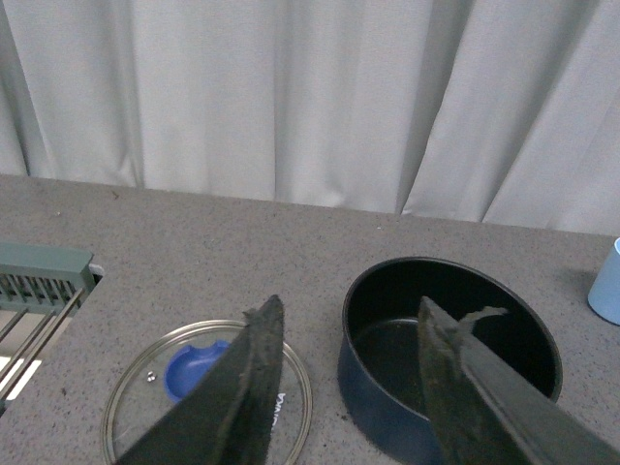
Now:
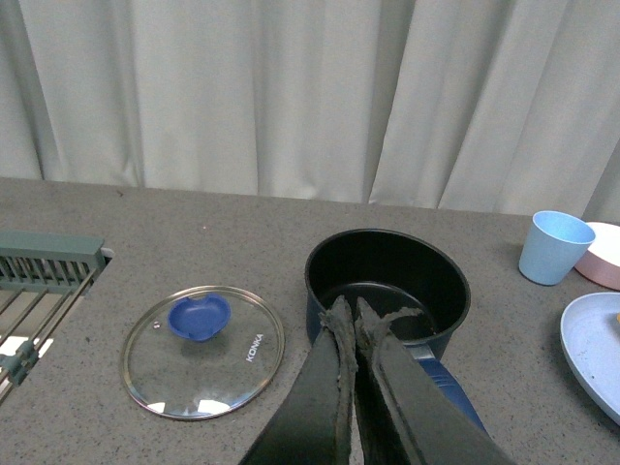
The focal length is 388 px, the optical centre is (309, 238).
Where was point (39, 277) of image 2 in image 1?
[16, 294]
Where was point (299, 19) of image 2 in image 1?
out of view
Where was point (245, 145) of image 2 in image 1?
[262, 144]
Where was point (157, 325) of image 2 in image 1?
[151, 376]
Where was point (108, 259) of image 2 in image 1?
[98, 277]
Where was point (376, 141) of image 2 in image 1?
[417, 143]
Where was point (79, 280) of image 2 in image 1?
[65, 299]
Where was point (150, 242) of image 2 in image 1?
[148, 258]
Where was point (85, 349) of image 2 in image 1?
[60, 405]
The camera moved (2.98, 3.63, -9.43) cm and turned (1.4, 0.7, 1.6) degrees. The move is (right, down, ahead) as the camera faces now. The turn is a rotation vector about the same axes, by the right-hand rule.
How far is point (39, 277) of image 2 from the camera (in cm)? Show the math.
Match in image 1: (16, 294)
Lens distortion: small
Without the rotation = (16, 294) rotated by (-1.4, -0.7, -1.6) degrees = (9, 313)
Parallax in y = 313 − 277 = 36 px
Pixels from centre = 313 − 238 = 75 px
Depth = (focal length × move down − pixels from centre × move ahead) / parallax = (388 × 3.63 − 75 × (-9.43)) / 36 = (1408.44 − (-707.25)) / 36 = 2115.69 / 36 = 58.8 cm
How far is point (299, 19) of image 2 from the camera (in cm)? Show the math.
Match in image 1: out of view, so can't triangulate
Estimated depth ≈ 53.9 cm
